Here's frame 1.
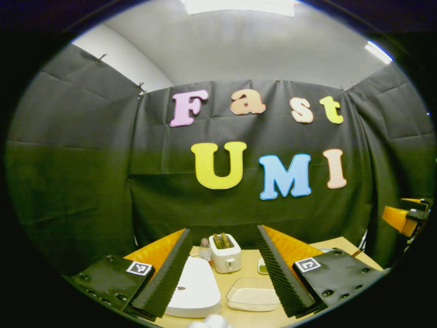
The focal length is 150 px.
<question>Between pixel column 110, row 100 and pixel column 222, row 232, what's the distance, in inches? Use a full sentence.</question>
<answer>A string stretched from pixel column 110, row 100 to pixel column 222, row 232 would measure 54 inches.</answer>
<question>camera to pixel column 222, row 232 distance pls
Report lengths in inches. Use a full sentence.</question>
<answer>As far as I can tell, pixel column 222, row 232 is 35 inches from the camera.</answer>
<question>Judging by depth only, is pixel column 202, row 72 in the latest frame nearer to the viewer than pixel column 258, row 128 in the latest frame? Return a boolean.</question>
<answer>false</answer>
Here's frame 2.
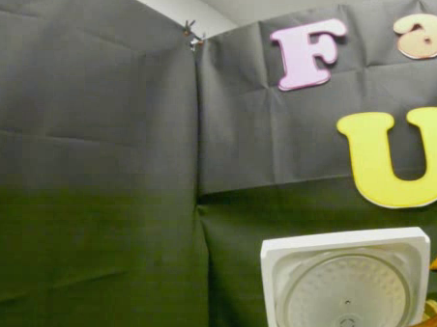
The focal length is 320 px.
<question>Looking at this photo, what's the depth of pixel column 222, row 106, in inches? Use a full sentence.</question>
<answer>Along the camera's viewing axis, pixel column 222, row 106 is 47 inches out.</answer>
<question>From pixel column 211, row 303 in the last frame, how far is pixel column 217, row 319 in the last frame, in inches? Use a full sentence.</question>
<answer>Going straight from pixel column 211, row 303 in the last frame to pixel column 217, row 319 in the last frame covers 3 inches.</answer>
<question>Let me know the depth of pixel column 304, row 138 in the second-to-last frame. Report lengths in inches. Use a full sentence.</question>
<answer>Measured from the camera, pixel column 304, row 138 in the second-to-last frame is 35 inches away.</answer>
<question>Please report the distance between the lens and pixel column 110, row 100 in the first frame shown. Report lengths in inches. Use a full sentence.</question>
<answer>Seen from the camera, pixel column 110, row 100 in the first frame shown lies at a depth of 31 inches.</answer>
